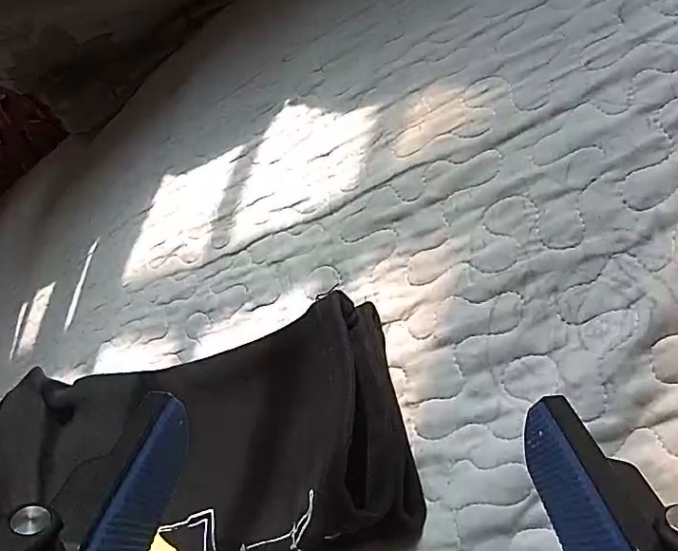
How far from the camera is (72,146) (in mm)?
663

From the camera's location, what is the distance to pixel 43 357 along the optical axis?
0.477 m

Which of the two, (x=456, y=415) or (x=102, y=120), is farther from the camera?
(x=102, y=120)

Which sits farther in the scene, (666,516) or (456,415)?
(456,415)

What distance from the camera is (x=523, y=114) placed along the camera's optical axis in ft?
0.746

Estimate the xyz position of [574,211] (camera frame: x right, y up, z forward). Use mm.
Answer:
(86, 23, 200)

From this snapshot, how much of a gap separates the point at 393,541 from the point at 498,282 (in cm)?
10.7

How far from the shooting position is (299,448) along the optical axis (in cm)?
23.8

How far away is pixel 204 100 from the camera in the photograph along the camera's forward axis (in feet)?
1.363

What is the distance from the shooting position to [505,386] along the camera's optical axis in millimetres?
201

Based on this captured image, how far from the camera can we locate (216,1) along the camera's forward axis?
485 millimetres

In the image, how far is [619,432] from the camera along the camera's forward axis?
16.6 cm

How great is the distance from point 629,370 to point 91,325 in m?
0.367

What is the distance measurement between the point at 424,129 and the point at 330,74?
0.088 m

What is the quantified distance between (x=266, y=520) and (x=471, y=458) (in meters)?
0.098

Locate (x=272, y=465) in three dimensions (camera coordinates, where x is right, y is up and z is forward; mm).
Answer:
(-30, -84, 247)

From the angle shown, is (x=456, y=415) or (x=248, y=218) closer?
(x=456, y=415)

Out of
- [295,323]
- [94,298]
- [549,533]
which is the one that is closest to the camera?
[549,533]

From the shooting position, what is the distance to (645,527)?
0.071 meters

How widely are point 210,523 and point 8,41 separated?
0.487 m

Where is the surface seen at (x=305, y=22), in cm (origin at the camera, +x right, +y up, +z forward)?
(-2.3, 16.8, 36.4)

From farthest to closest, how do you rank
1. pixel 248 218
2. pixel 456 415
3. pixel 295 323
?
pixel 248 218 > pixel 295 323 > pixel 456 415

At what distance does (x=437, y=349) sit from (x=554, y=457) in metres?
0.129
